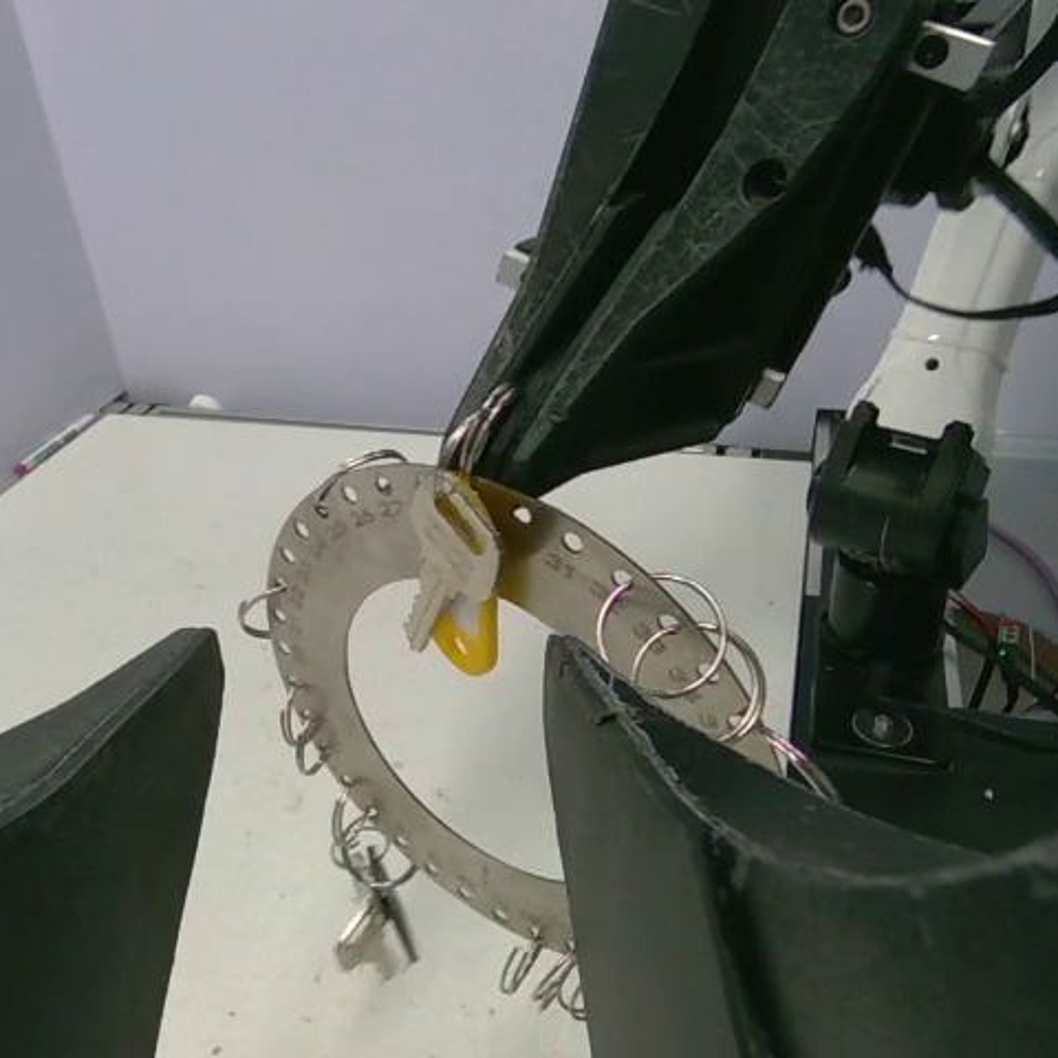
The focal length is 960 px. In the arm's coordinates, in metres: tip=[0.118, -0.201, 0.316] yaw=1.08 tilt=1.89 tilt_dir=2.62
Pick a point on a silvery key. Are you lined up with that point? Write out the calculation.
Silvery key: at (446, 578)
Where the gripper would land if lowered vertically: below the image
Gap right in the image: about 0.010 m
Gap up in the image: about 0.039 m
Image right, in the arm's axes = (cos(yaw), sin(yaw)) = (cos(1.08), sin(1.08)) = (0.471, 0.882)
Image up, in the arm's axes = (-sin(yaw), cos(yaw)) = (-0.882, 0.471)
Move = gap right * image right + gap up * image up = 0.010 * (0.471, 0.882) + 0.039 * (-0.882, 0.471) = (-0.030, 0.027) m
Goal = tip + move = (0.118, -0.201) + (-0.030, 0.027) = (0.088, -0.174) m
Distance to move = sqrt((-0.030)^2 + 0.027^2) = 0.040 m
Lined up (within 0.02 m)? 0.040 >= 0.02, so no
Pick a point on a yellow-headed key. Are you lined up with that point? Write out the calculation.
Yellow-headed key: at (472, 635)
Where the gripper would land if lowered vertically: below the image
Gap right in the image: about 0.014 m
Gap up in the image: about 0.035 m
Image right, in the arm's axes = (cos(yaw), sin(yaw)) = (cos(1.08), sin(1.08)) = (0.471, 0.882)
Image up, in the arm's axes = (-sin(yaw), cos(yaw)) = (-0.882, 0.471)
Move = gap right * image right + gap up * image up = 0.014 * (0.471, 0.882) + 0.035 * (-0.882, 0.471) = (-0.024, 0.029) m
Goal = tip + move = (0.118, -0.201) + (-0.024, 0.029) = (0.094, -0.172) m
Distance to move = sqrt((-0.024)^2 + 0.029^2) = 0.038 m
Lined up (within 0.02 m)? 0.038 >= 0.02, so no
